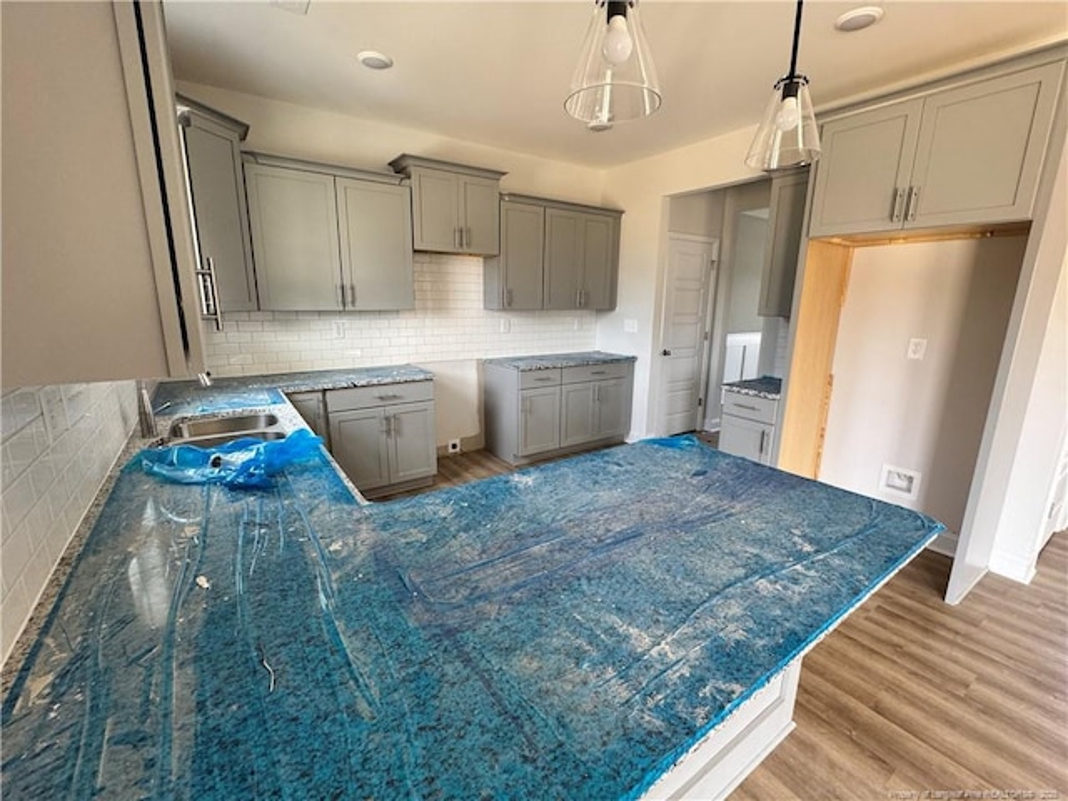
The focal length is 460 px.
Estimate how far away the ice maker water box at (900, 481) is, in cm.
297.7
